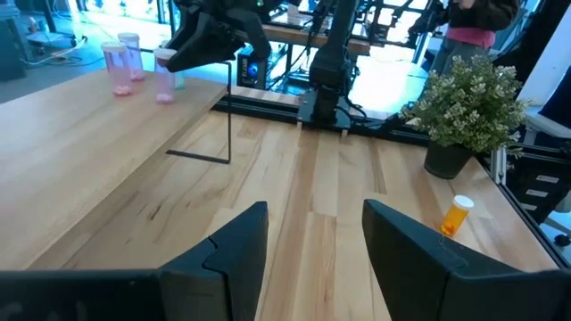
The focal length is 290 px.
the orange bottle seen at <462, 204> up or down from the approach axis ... down
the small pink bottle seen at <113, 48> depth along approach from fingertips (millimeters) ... 277
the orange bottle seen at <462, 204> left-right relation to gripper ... right
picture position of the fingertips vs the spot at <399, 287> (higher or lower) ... higher
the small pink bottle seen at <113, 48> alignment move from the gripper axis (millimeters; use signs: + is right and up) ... [-223, 68]
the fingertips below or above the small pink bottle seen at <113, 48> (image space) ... below
